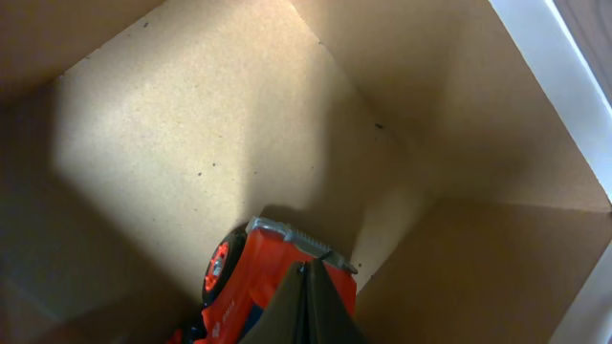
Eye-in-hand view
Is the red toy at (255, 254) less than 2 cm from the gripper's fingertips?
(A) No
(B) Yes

(A) No

